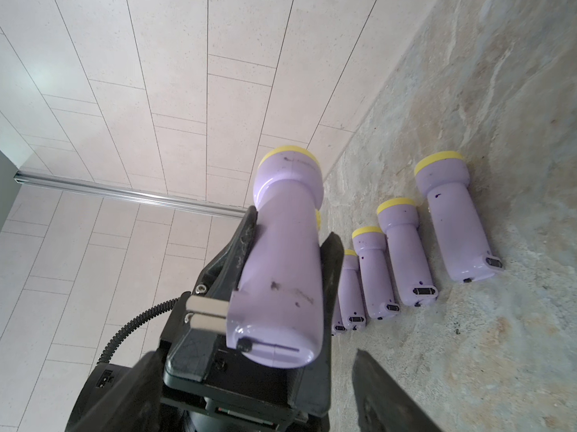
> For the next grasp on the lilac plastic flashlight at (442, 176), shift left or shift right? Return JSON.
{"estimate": "right"}
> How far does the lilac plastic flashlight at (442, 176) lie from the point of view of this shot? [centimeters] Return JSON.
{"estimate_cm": 27.5}
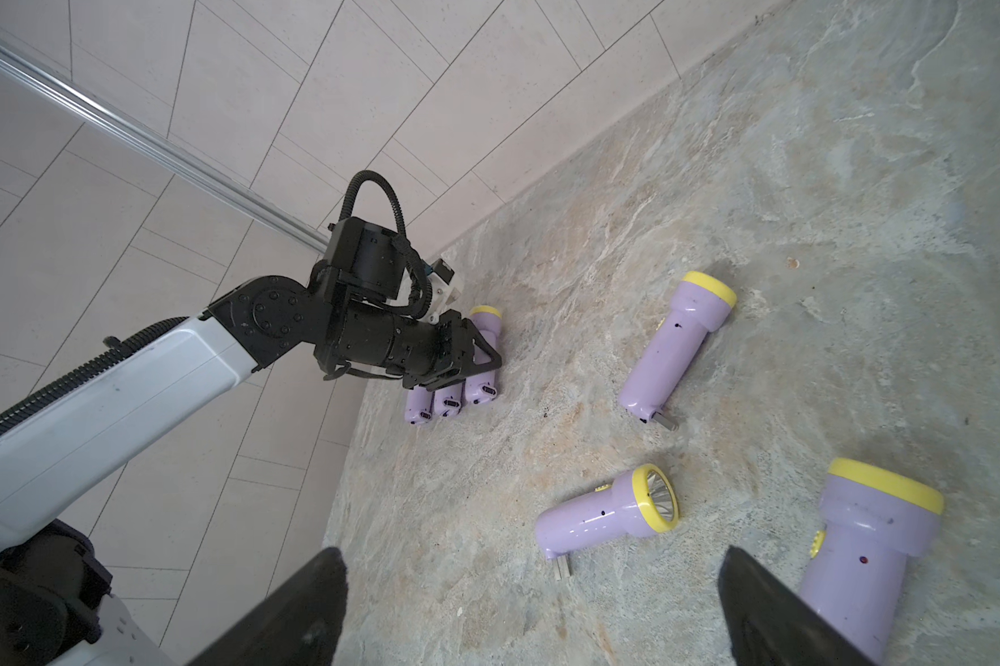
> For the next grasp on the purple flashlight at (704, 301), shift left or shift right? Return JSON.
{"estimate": "right"}
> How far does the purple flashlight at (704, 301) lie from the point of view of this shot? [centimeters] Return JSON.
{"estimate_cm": 30.3}
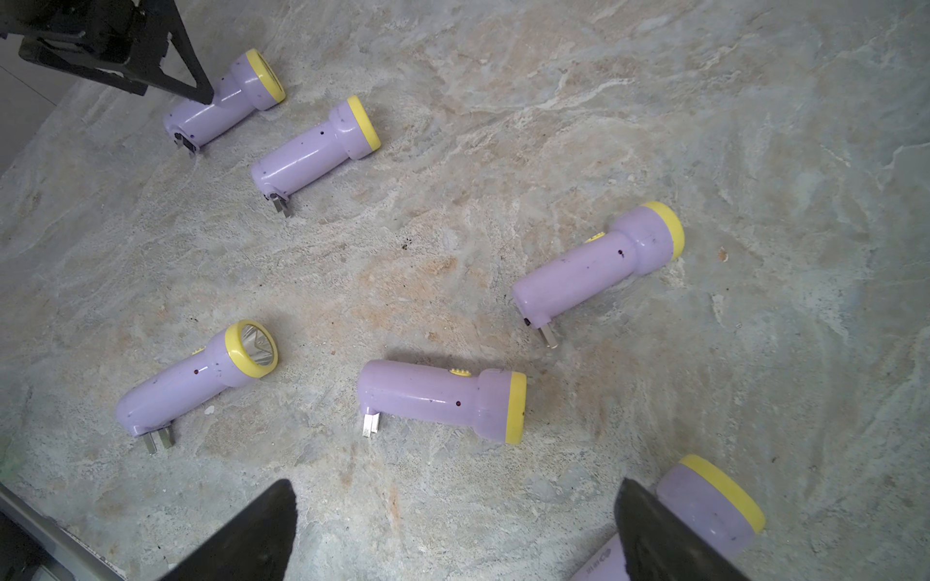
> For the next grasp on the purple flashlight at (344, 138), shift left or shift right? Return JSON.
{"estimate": "left"}
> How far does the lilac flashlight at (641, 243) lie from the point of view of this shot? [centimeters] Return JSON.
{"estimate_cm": 23.4}
